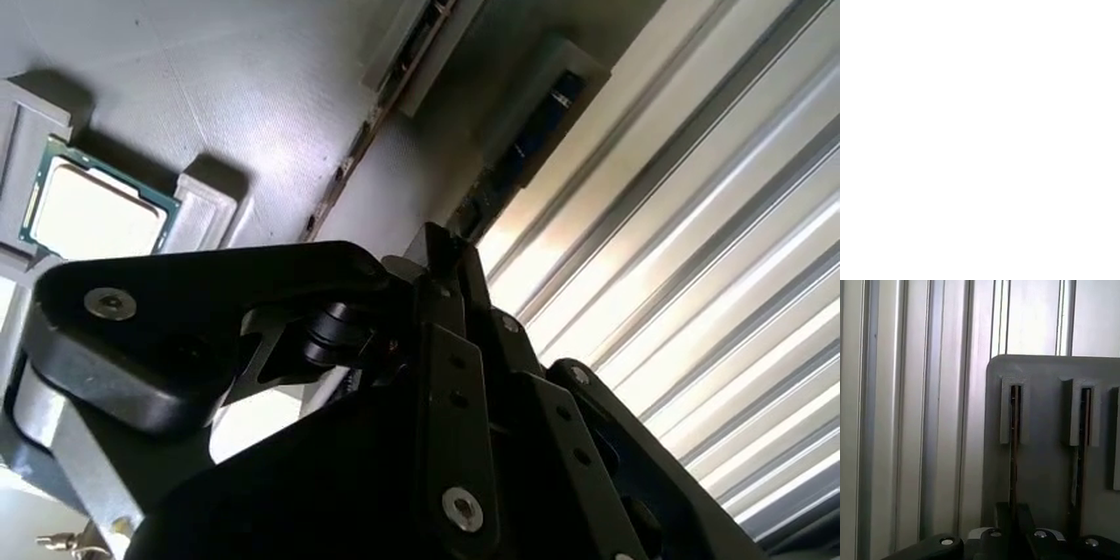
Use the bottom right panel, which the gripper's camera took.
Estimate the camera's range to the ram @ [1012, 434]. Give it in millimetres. Roughly 168 millimetres.
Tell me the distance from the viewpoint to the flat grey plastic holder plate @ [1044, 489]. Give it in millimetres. Roughly 175 millimetres.
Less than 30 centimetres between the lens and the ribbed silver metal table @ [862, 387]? Yes.
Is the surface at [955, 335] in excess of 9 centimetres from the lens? Yes.
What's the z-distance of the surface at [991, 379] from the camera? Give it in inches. Roughly 6.9 inches.
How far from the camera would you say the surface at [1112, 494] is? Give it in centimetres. Roughly 17.3 centimetres.
